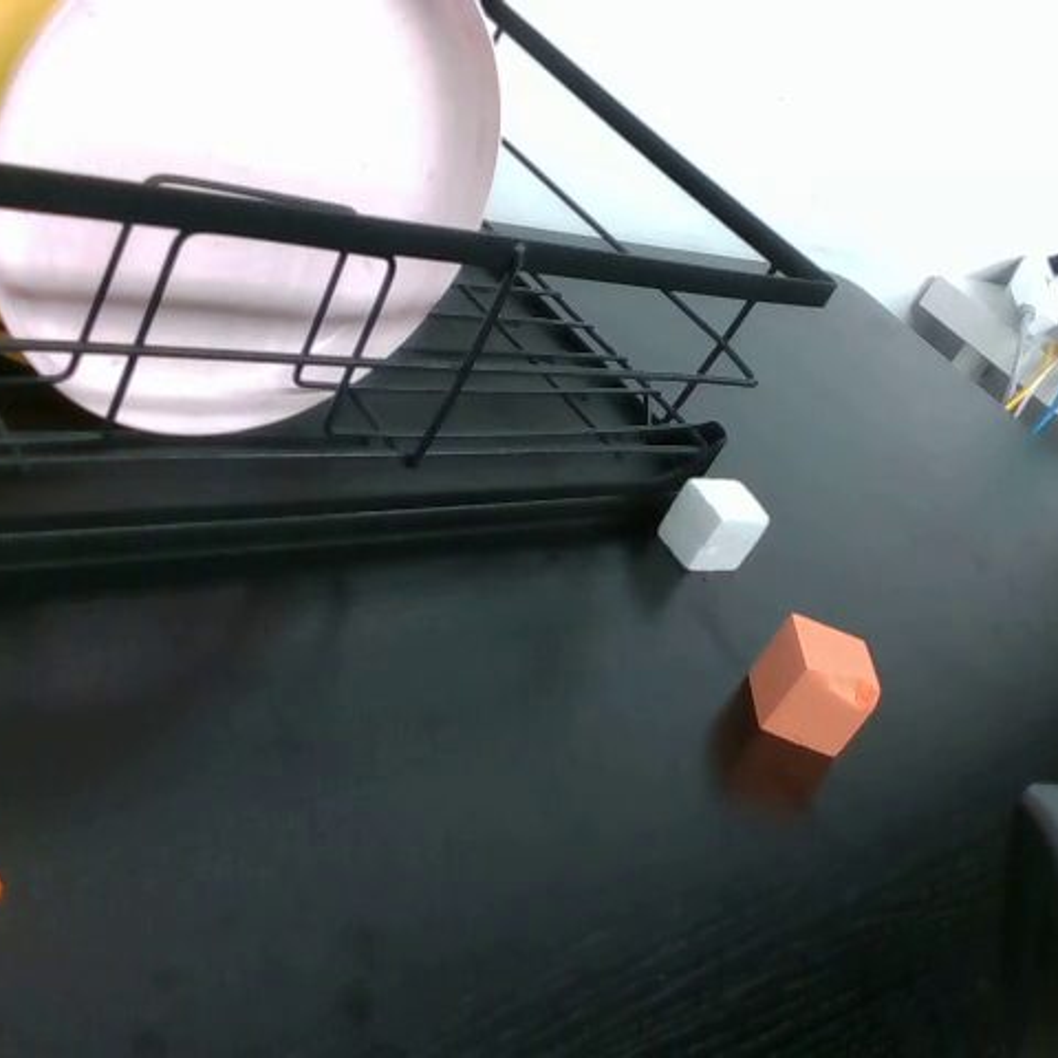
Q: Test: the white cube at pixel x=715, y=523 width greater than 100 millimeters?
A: no
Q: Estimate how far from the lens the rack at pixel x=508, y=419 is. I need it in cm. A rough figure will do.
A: The rack at pixel x=508, y=419 sits about 63 centimeters away.
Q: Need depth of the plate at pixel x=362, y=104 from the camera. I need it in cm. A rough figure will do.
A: That's 48 centimeters.
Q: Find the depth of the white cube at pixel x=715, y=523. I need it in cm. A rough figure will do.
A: Somewhere near 60 centimeters.
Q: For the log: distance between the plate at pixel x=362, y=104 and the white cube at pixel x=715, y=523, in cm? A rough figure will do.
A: The distance is about 23 centimeters.
